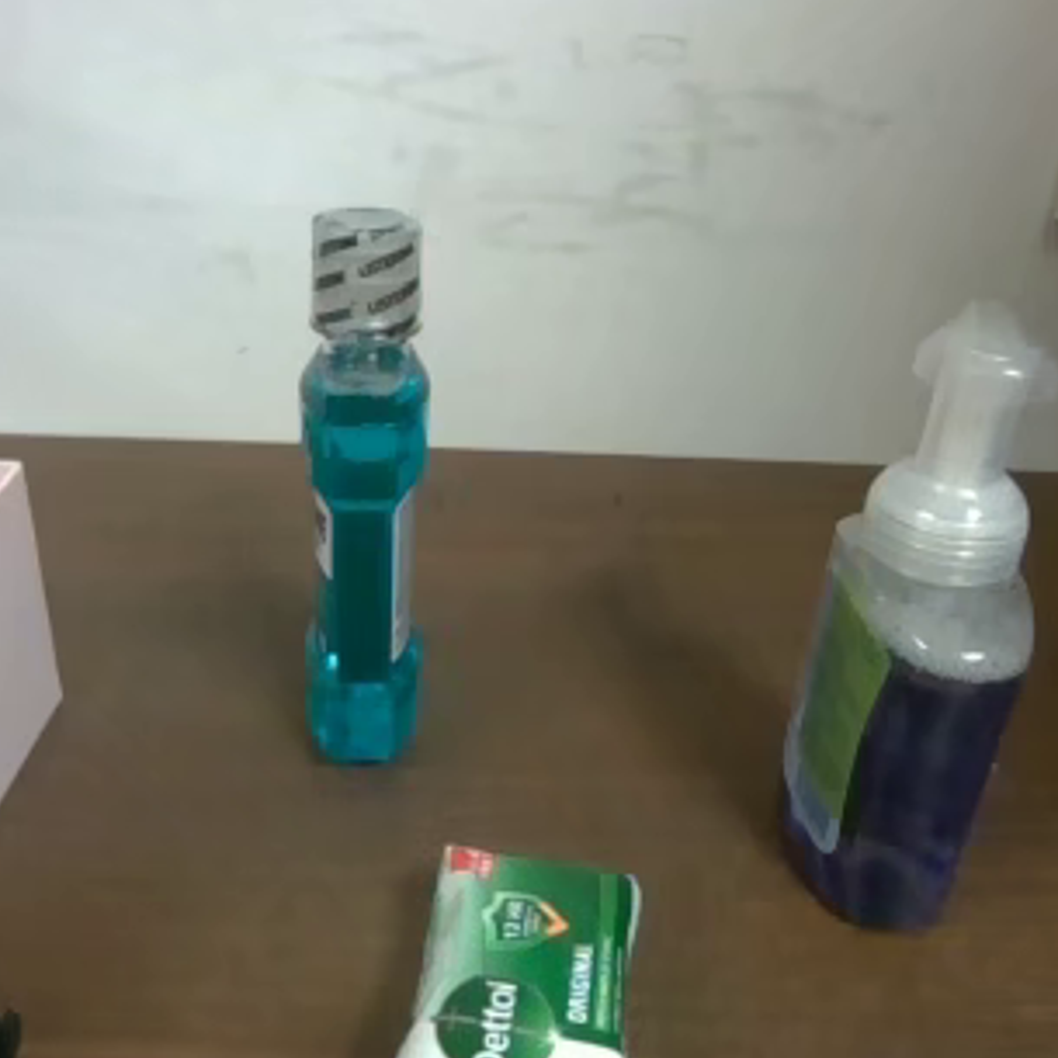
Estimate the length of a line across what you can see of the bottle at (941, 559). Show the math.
Physical size ≈ 17.9 cm
Edge pixels: (854, 920), (1002, 309)
Apparent size = √((1002 - 854)² + (920 - 309)²) = 629 px
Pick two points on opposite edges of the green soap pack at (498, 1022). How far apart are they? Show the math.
Physical size ≈ 4.9 cm
Edge pixels: (415, 1009), (624, 1044)
Apparent size = √((624 - 415)² + (1044 - 1009)²) = 212 px
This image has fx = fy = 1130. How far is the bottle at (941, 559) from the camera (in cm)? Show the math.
Depth = focal length · physical size / apparent size = 1130 · 17.9 / 629 = 32.2 cm
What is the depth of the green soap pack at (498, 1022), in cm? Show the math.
Depth = focal length · physical size / apparent size = 1130 · 4.9 / 212 = 26.1 cm
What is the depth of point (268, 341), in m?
0.596
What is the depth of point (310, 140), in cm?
54.5
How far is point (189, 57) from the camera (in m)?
0.523
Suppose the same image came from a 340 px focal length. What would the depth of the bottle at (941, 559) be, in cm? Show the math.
Depth = focal length · physical size / apparent size = 340 · 17.9 / 629 = 9.7 cm
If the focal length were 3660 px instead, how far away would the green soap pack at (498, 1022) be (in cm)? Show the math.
Depth = focal length · physical size / apparent size = 3660 · 4.9 / 212 = 84.6 cm
